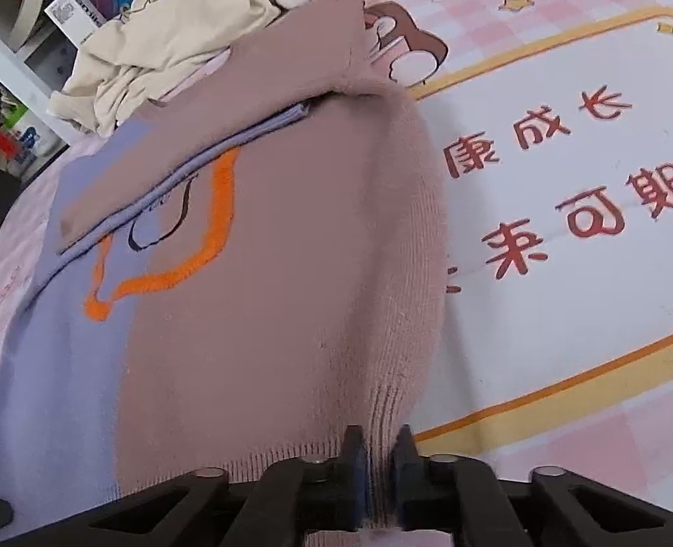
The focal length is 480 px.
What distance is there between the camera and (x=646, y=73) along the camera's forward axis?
19.7 cm

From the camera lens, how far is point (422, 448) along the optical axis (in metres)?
0.154

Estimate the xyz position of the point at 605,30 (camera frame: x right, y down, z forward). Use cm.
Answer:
(15.5, -14.9, 22.9)

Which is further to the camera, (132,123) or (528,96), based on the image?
(132,123)

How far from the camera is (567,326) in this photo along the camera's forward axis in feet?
0.502

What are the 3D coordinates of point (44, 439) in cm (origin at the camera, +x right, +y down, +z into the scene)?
(-16.9, 8.9, 22.7)

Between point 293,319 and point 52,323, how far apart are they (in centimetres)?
22.4

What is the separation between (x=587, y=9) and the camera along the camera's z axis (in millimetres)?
248

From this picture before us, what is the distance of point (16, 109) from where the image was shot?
2.040 feet

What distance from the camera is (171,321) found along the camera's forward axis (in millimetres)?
221

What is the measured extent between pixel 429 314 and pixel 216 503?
0.103 metres

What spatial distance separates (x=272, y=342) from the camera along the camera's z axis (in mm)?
186

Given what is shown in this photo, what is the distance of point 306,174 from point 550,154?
0.116 meters

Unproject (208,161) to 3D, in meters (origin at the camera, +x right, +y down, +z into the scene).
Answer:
(-0.087, -0.077, 0.315)

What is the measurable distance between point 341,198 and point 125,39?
46.9 centimetres

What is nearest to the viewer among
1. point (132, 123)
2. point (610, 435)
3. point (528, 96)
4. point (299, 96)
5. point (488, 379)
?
point (610, 435)

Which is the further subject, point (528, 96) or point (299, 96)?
point (299, 96)

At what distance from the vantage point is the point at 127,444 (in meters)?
0.193

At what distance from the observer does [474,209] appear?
0.201m

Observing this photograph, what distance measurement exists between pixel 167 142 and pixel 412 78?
0.196 m

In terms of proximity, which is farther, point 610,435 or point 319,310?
point 319,310

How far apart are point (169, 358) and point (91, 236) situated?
0.189m

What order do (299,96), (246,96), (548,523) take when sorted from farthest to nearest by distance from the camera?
(246,96) → (299,96) → (548,523)
